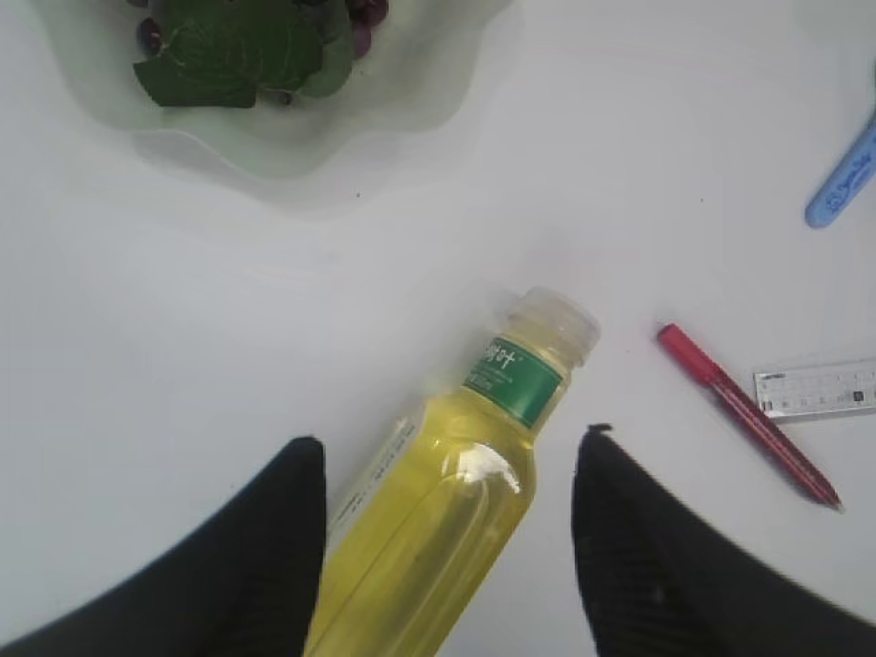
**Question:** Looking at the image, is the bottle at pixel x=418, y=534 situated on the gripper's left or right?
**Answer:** left

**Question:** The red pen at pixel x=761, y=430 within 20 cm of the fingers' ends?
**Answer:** no

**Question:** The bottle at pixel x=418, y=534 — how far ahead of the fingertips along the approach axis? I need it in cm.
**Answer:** 12.3 cm

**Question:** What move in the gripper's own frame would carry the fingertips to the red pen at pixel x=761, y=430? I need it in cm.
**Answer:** 16.3 cm to the right, 11.2 cm down and 20.3 cm forward

